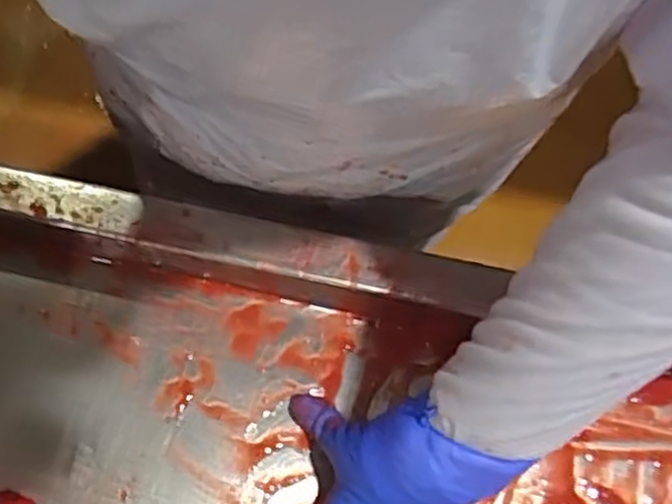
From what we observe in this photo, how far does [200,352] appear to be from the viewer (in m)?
0.52

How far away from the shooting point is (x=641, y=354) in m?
0.32

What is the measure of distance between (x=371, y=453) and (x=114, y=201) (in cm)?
25.7

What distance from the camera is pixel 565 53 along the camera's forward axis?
11.12 inches

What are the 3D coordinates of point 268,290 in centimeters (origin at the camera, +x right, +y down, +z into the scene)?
(-5.2, 2.9, 54.2)

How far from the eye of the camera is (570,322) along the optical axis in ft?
1.07

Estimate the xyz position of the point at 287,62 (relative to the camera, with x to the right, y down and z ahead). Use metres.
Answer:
(-0.019, -0.065, 0.264)

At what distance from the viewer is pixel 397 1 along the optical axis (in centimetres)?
23.4

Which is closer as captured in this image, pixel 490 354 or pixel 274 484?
pixel 490 354

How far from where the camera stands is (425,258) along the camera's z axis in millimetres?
529

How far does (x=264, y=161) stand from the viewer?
0.46m

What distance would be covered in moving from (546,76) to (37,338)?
1.297ft

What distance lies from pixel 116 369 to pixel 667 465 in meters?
0.39

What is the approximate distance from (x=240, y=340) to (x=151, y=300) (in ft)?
0.24

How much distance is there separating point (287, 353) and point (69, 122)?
0.99 m

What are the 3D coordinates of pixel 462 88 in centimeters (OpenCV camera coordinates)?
(4.4, -5.9, 28.8)

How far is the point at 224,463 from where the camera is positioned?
49.5cm

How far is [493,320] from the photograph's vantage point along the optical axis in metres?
0.36

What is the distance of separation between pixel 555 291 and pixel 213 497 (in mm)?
278
